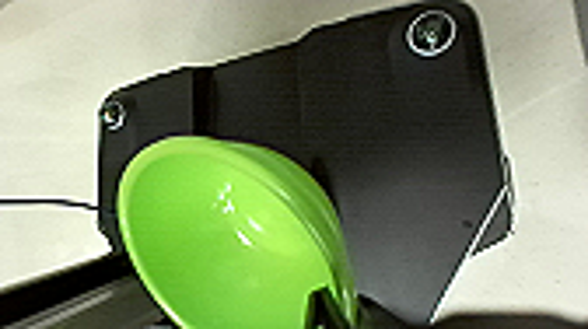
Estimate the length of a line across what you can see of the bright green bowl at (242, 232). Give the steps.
Real size ~ 11.2 cm
Opposite edges: (120, 232), (341, 232)
Size in pixels = 341 - 120 = 221 px
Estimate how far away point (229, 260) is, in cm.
18.1
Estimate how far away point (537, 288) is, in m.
0.591
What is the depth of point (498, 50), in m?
0.605
